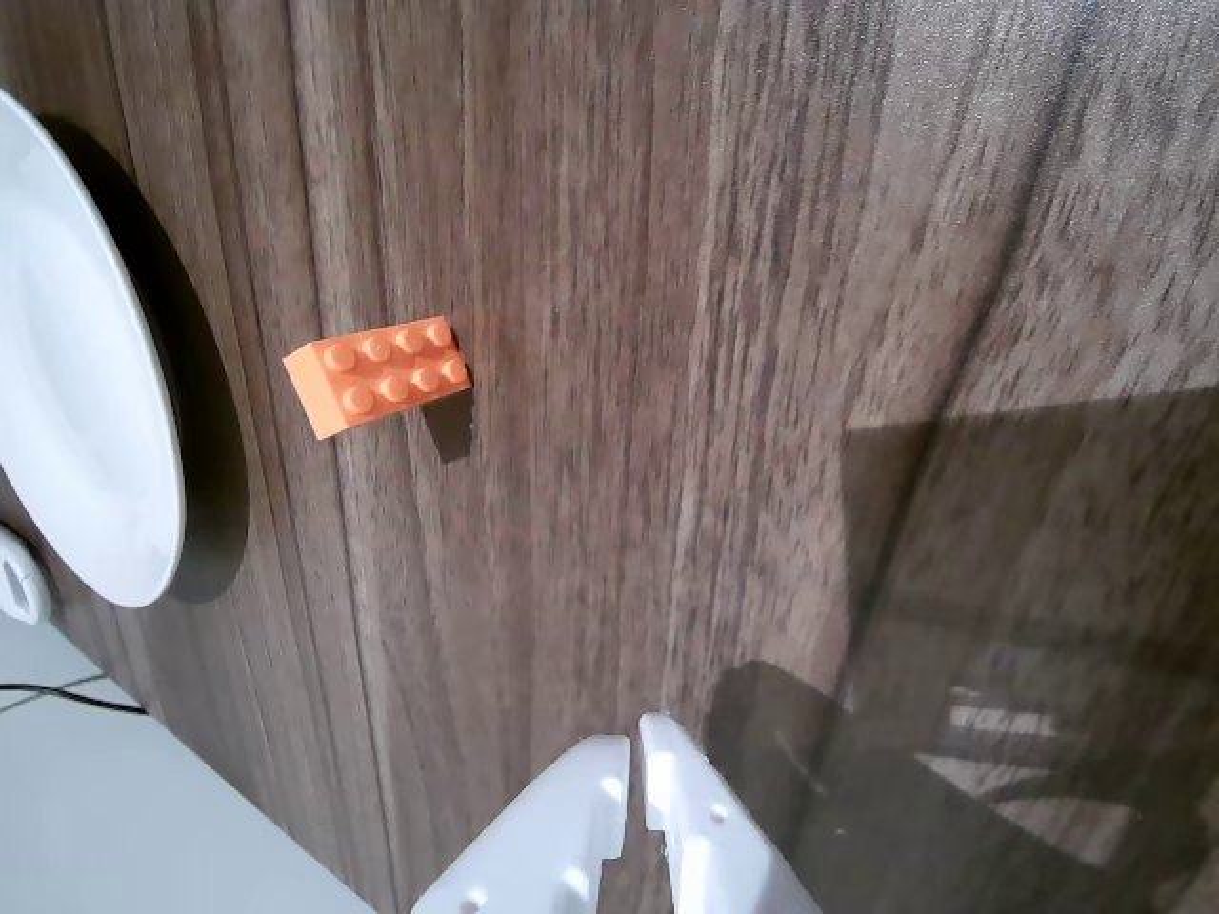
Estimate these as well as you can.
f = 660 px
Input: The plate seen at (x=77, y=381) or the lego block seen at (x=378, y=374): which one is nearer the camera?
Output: Closer: the lego block
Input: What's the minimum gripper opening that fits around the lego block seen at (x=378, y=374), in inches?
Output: My estimate is 0.6 inches.
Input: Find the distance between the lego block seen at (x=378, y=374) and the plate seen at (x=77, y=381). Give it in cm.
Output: They're about 20.9 centimetres apart.
